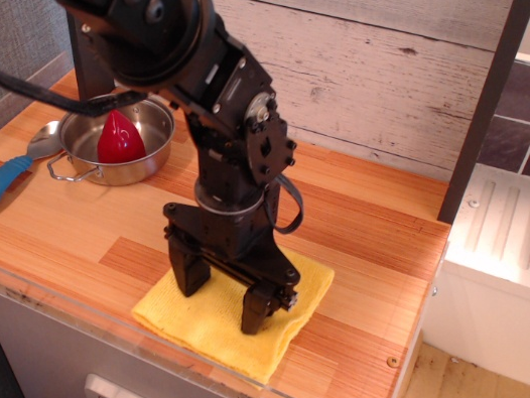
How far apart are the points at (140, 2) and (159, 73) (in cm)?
3.0
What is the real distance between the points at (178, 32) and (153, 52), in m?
0.01
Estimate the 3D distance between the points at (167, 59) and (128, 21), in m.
0.02
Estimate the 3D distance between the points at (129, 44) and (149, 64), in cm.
1.0
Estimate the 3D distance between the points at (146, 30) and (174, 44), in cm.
1.3
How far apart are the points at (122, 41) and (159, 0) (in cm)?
2.0
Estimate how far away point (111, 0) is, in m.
0.19
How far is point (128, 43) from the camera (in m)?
0.21
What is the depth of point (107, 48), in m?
0.23
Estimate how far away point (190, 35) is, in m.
0.21
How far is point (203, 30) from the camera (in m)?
0.22
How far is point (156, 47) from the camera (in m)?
0.21
